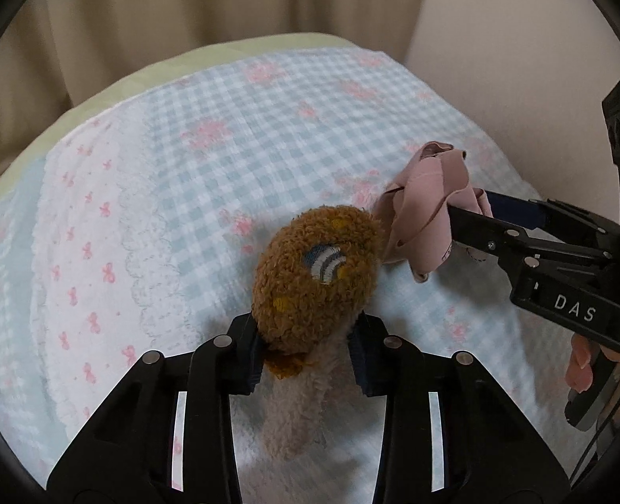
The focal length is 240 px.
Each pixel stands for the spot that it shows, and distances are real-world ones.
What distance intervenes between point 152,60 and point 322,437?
0.50 m

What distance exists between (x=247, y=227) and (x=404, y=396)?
11.0 centimetres

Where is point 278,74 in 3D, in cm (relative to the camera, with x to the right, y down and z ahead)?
(-3.3, -18.2, 20.2)

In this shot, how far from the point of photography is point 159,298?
0.11m

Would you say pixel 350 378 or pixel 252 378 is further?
pixel 350 378

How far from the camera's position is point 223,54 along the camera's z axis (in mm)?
219

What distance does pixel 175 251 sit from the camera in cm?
12.3

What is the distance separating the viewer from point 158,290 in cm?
11.4

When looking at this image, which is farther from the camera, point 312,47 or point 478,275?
point 312,47

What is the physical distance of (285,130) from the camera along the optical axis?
165 millimetres

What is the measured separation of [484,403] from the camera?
47 mm

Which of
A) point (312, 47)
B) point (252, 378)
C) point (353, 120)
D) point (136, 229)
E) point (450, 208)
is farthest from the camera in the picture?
point (312, 47)

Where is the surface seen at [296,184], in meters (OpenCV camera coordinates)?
(-0.008, -0.041, 0.144)

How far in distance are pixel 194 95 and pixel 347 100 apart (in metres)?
0.15

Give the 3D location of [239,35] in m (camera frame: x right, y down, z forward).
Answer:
(-0.119, -0.363, 0.276)

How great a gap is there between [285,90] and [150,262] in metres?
0.18

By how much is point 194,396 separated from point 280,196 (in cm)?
11.4

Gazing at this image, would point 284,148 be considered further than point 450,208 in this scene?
Yes

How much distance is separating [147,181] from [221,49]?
0.24 meters

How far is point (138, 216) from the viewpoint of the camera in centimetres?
12.8

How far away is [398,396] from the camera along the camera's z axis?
0.05 meters

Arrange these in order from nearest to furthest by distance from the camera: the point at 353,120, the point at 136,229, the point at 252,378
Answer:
1. the point at 252,378
2. the point at 136,229
3. the point at 353,120

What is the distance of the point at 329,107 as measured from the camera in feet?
0.60
